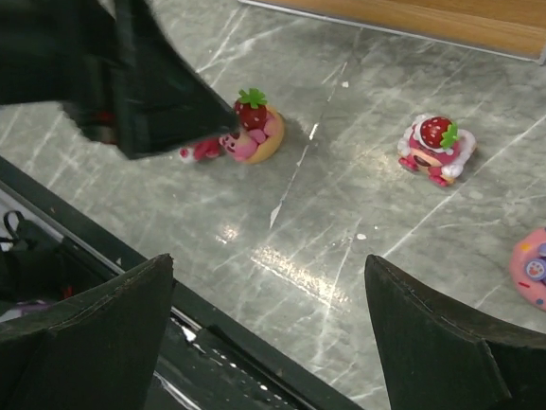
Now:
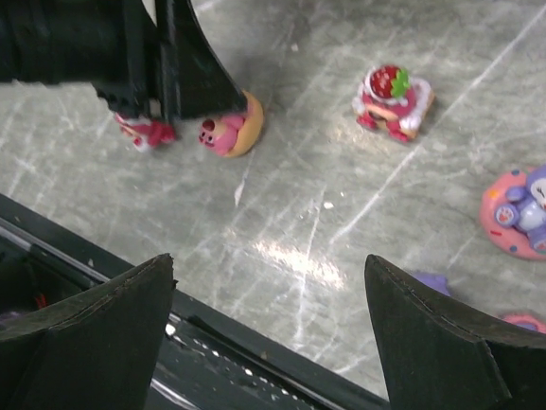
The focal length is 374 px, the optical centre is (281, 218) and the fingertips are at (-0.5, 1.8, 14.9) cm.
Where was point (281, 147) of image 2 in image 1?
[321, 175]
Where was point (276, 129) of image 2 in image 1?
[318, 158]
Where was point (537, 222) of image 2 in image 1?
out of view
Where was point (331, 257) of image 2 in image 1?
[359, 286]
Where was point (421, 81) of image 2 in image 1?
[466, 133]
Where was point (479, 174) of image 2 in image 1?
[511, 226]
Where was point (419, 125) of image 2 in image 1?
[460, 173]
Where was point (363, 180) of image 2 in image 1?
[398, 217]
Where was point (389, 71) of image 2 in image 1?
[441, 123]
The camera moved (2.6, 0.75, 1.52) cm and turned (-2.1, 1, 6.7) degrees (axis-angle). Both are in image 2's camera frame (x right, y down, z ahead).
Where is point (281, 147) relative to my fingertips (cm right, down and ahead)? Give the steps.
Same point in image 1: (321, 175)
Lens distortion: small
Without the rotation = (321, 175) rotated by (2.1, -1, -6.7) degrees = (309, 157)
Disparity in x = 309 - 281 = 28 px
Pixels from centre = 309 - 281 = 28 px
Depth = (focal length × move right - pixels from centre × move ahead) / disparity = (374 × 2.6 - 28 × 1.52) / 28 = (972.4 - 42.56) / 28 = 929.84 / 28 = 33.2 cm
Right of the camera = (x - centre x) × depth / focal length = (281 - 281) × 33.2 / 374 = 0.0 cm
Down from the camera = (y - centre y) × depth / focal length = (147 - 218) × 33.2 / 374 = -6.3 cm
From the fingertips = (right, down, depth) - fingertips = (0.0, -6.3, 33.2) - (-0.5, 1.8, 14.9) = (0.5, -8.1, 18.3) cm
If I closed now, would that point be between the fingertips? no
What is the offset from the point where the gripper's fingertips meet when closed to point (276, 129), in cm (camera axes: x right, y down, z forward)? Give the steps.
Same point in image 1: (318, 158)
Lens distortion: small
Without the rotation = (318, 158) rotated by (2.1, -1, -6.7) degrees = (304, 140)
Disparity in x = 304 - 276 = 28 px
Pixels from centre = 304 - 281 = 23 px
Depth = (focal length × move right - pixels from centre × move ahead) / disparity = (374 × 2.6 - 23 × 1.52) / 28 = (972.4 - 34.96) / 28 = 937.44 / 28 = 33.5 cm
Right of the camera = (x - centre x) × depth / focal length = (276 - 281) × 33.5 / 374 = -0.4 cm
Down from the camera = (y - centre y) × depth / focal length = (129 - 218) × 33.5 / 374 = -8.0 cm
From the fingertips = (right, down, depth) - fingertips = (-0.4, -8.0, 33.5) - (-0.5, 1.8, 14.9) = (0.1, -9.8, 18.6) cm
If I closed now, would that point be between the fingertips? no
